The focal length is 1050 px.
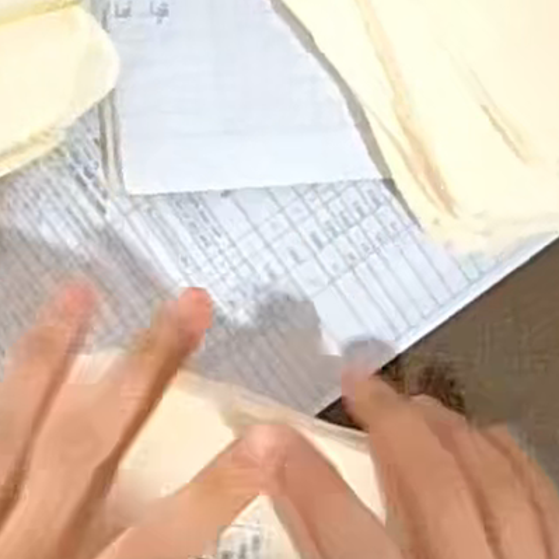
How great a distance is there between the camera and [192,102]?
1.170ft

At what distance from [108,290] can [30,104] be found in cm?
6.7

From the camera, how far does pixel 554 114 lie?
338 millimetres

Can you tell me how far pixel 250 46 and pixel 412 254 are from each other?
0.297 feet

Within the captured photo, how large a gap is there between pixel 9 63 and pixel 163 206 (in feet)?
0.219

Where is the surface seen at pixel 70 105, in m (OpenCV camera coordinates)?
(-0.066, -0.055, 0.338)

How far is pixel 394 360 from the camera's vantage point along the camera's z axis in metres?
0.363

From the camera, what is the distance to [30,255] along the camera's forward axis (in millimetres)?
353

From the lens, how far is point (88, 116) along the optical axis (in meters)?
0.353

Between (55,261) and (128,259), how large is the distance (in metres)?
0.024

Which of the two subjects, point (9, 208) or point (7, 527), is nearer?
point (7, 527)

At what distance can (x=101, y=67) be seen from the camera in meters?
0.340

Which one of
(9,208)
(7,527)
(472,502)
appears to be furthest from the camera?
(9,208)

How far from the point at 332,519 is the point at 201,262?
106 millimetres

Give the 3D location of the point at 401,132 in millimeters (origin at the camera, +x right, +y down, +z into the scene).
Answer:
(41, -49, 345)

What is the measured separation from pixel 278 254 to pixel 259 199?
0.77 inches

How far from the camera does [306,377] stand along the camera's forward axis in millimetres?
364

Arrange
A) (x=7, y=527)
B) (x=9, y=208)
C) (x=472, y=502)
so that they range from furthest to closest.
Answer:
(x=9, y=208) > (x=472, y=502) > (x=7, y=527)

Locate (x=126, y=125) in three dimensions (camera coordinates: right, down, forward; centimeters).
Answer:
(-5.1, -5.1, 35.3)

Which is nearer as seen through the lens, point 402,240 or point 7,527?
point 7,527

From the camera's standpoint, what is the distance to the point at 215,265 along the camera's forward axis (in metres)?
0.358

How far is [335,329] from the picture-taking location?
0.364 m

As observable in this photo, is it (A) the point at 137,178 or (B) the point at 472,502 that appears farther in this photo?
(A) the point at 137,178
